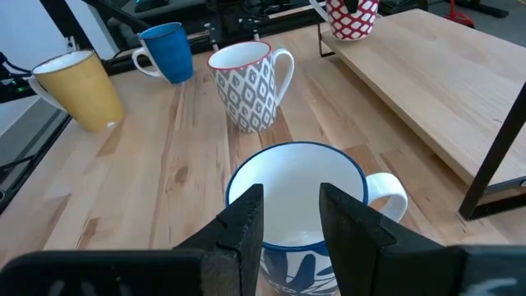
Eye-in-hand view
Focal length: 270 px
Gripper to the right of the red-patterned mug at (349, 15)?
no

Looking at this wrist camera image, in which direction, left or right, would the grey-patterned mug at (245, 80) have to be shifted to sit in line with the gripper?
right

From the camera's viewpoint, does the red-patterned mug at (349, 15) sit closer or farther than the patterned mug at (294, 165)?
farther

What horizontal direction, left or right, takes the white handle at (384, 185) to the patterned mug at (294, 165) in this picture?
left

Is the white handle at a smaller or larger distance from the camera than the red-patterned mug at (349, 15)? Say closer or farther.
closer

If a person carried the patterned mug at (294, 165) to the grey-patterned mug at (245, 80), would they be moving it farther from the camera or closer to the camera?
farther

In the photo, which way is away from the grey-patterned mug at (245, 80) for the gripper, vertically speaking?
down

